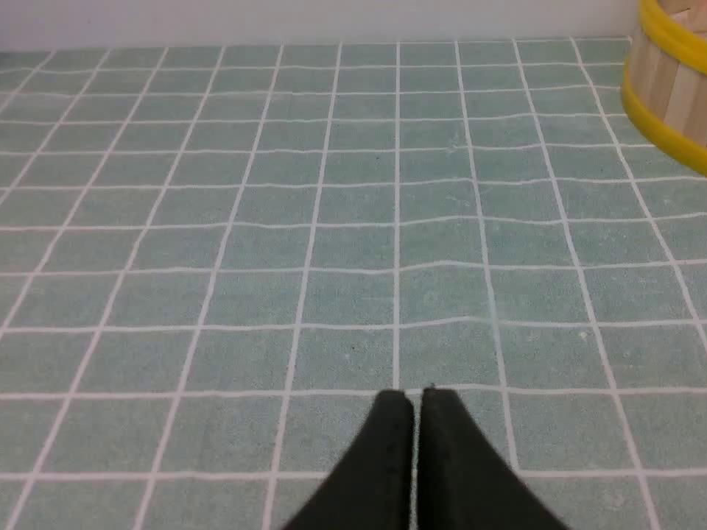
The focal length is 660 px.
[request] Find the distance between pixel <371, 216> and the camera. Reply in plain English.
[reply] In camera coordinates, pixel <371, 216> has a depth of 38.3 centimetres.
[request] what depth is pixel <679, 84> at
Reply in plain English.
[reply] Pixel <679, 84> sits 39.0 centimetres from the camera.
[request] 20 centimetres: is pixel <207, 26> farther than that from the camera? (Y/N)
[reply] Y.
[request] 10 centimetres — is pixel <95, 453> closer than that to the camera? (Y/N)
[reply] N.
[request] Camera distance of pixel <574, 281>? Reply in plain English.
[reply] In camera coordinates, pixel <574, 281> has a depth of 33.2 centimetres.
